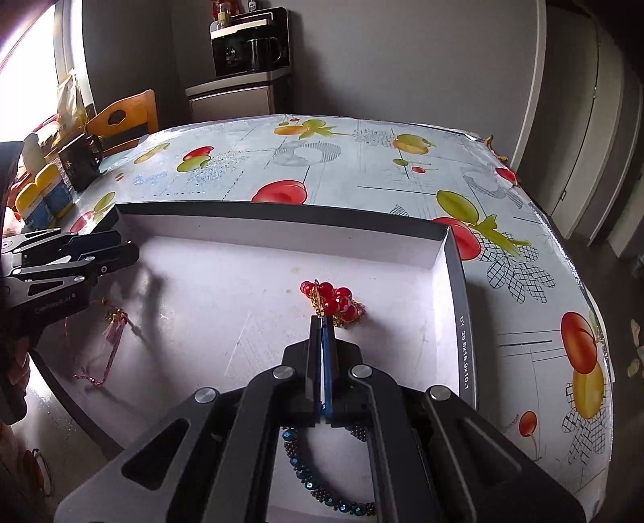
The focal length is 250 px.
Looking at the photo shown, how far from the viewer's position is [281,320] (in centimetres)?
14.5

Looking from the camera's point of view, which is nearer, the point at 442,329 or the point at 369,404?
the point at 369,404

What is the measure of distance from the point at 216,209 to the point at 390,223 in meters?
0.123

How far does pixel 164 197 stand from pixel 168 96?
128.3cm

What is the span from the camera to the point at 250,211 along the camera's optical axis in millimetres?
164

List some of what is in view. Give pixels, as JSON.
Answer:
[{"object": "blue bead bracelet", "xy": [306, 471]}, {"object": "black mug", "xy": [81, 161]}, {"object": "pink cord bracelet", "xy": [111, 341]}]

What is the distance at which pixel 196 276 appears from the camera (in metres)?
0.168

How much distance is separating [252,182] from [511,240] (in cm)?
27.8

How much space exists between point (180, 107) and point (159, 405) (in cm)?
157.9

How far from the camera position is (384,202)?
225 mm

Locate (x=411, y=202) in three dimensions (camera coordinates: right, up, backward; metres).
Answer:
(0.091, 0.059, -0.224)

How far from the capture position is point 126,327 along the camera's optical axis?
0.139m

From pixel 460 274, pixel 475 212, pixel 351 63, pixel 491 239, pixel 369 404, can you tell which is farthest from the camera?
pixel 351 63

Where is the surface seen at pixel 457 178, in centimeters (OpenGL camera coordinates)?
(17.3, 10.7, -26.1)

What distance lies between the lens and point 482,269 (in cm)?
16.6

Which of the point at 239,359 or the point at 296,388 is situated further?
the point at 239,359

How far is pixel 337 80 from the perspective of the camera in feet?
3.175

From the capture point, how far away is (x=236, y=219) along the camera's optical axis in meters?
0.171
